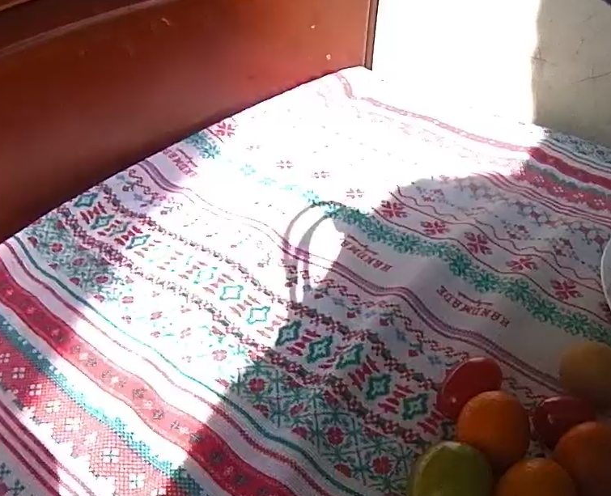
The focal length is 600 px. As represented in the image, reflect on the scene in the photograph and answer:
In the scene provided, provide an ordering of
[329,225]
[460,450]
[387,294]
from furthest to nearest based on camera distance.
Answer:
[329,225]
[387,294]
[460,450]

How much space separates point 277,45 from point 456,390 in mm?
315

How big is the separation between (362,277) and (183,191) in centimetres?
13.0

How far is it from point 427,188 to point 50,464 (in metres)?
0.270

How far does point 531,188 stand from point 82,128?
287 mm

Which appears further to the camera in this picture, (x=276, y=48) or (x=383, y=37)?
(x=383, y=37)

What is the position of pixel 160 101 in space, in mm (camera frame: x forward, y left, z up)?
(383, 97, 98)

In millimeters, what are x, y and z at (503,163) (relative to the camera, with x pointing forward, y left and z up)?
(403, -134, 62)

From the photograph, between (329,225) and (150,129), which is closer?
(329,225)

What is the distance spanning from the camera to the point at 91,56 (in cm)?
32.9

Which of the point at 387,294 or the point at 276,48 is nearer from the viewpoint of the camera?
the point at 387,294

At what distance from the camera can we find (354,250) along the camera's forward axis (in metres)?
0.318

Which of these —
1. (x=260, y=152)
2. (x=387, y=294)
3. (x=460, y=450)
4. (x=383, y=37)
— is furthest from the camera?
(x=383, y=37)

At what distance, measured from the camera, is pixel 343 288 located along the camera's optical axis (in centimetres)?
29.2

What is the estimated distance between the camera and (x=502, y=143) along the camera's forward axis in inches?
16.83

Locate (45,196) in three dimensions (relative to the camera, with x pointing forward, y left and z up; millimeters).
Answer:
(343, 158, 37)

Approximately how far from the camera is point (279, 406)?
9.29 inches

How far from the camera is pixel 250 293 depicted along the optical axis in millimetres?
290

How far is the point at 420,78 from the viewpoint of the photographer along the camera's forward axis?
0.530 metres

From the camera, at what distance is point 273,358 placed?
25.8 centimetres

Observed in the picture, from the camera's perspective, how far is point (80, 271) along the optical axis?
0.305 metres

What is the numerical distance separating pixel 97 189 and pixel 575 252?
285 millimetres

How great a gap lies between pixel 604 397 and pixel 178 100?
1.039ft
